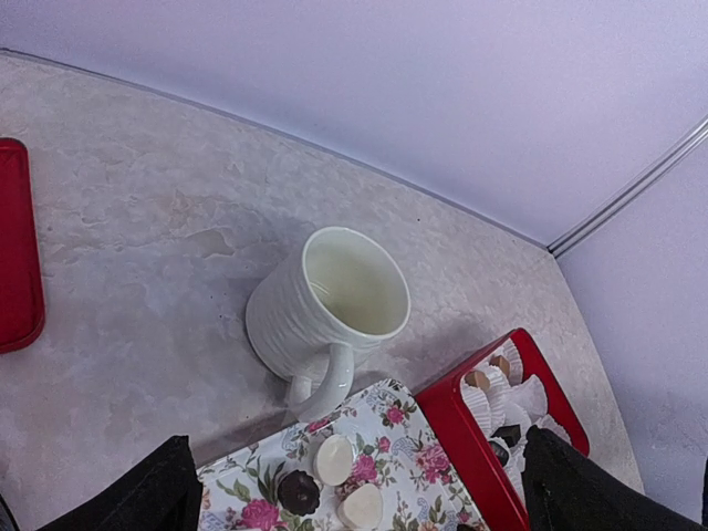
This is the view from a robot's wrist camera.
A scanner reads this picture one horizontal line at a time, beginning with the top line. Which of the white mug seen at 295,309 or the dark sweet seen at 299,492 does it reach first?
The white mug
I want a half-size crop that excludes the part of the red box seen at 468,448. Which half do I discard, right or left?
Right
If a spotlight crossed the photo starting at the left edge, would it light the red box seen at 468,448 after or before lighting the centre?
After
